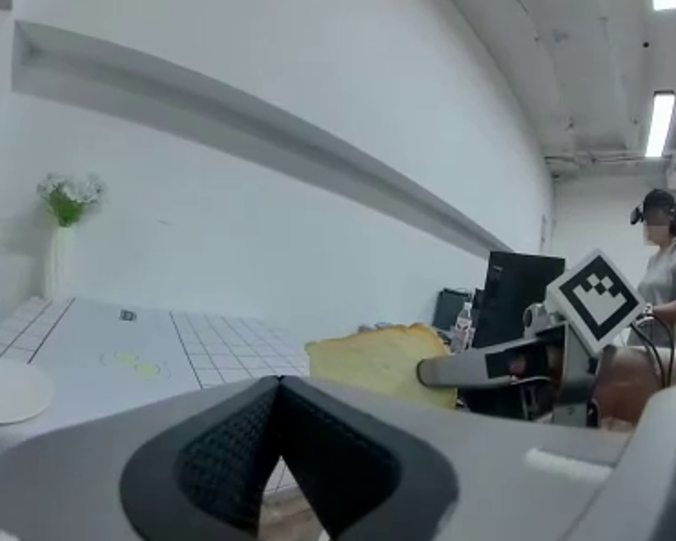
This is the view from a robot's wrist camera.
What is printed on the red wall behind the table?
The wall is white, not red.
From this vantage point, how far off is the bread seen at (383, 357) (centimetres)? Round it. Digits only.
26
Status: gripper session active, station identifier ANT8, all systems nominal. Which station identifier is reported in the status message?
ANT8
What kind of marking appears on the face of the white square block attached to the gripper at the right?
A black-and-white fiducial marker
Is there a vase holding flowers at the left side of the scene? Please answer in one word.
Yes
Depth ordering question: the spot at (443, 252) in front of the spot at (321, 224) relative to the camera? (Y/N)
N.
